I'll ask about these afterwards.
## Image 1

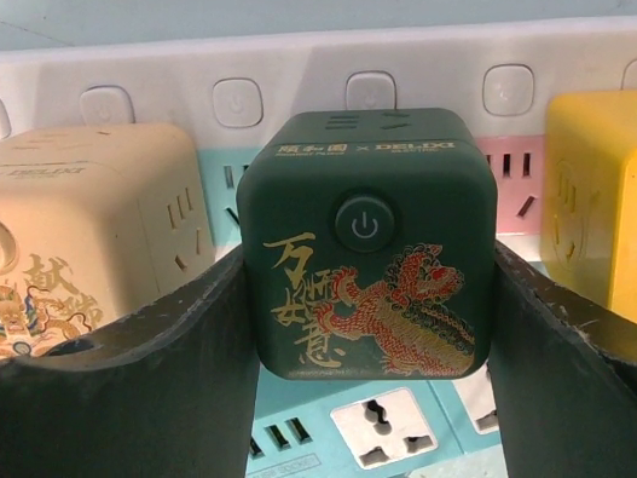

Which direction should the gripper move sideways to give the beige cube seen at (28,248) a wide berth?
right
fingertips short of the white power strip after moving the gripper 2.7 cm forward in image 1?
yes
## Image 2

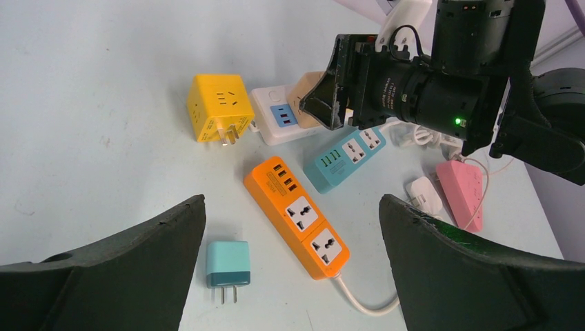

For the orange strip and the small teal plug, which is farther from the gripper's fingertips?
the orange strip
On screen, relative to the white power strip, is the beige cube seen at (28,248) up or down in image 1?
down
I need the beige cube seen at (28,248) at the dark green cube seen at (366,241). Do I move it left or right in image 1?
right
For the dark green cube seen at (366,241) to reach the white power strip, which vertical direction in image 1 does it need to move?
up
